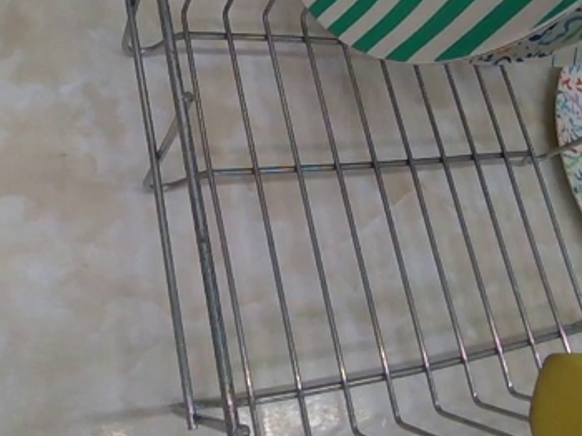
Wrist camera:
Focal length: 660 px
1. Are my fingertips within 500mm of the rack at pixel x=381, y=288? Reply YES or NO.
YES.
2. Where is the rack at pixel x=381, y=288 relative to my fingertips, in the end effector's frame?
99mm right, 165mm down, 230mm forward.
